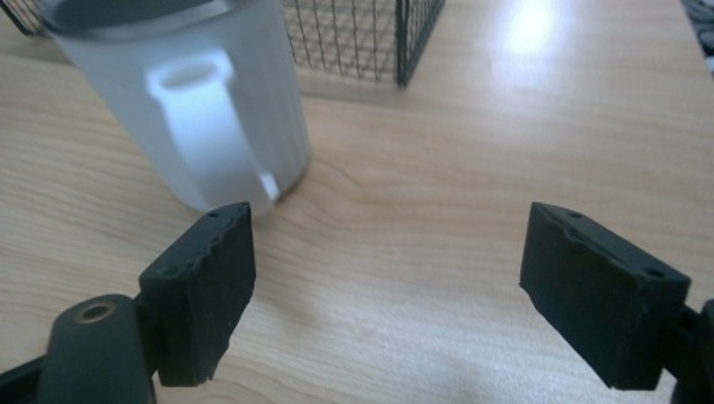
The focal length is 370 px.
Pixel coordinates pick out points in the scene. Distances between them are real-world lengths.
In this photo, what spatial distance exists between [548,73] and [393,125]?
0.118m

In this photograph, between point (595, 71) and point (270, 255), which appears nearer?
point (270, 255)

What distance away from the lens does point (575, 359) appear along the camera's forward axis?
14.0 cm

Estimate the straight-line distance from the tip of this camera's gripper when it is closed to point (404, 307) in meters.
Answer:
0.062

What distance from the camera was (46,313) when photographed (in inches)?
6.64

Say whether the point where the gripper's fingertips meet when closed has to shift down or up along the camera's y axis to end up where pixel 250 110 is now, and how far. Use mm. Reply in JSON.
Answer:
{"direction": "up", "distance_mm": 43}

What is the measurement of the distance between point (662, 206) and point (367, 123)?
0.162m

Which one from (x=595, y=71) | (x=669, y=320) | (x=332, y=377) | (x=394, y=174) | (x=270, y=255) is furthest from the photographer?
(x=595, y=71)

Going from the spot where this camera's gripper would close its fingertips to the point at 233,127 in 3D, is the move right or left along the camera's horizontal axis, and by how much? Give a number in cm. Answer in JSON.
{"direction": "left", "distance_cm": 4.7}

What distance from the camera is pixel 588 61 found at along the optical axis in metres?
0.256

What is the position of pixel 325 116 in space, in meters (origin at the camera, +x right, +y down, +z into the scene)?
(-0.020, -0.056, 0.242)

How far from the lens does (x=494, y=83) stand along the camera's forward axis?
0.250 meters

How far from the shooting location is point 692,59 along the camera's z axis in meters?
0.248

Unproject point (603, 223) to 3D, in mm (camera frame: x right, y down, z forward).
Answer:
(120, 10, 177)

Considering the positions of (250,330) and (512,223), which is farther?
(512,223)

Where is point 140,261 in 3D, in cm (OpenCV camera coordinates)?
(-10.8, 3.0, 18.3)

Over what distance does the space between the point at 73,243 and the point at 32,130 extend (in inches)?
5.04

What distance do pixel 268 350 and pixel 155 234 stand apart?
93mm

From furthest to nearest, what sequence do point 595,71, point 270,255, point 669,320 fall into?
point 595,71 → point 270,255 → point 669,320

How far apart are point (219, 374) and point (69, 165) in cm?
18.1

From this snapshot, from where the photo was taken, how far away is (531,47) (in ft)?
0.893

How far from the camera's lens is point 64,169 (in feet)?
0.760

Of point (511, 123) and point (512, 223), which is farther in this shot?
point (511, 123)

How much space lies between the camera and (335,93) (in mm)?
257

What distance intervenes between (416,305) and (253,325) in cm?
7.1

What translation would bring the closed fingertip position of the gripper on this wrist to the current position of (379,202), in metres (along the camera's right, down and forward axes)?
(0.004, -0.006, 0.082)

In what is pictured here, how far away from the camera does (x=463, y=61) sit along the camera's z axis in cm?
26.8
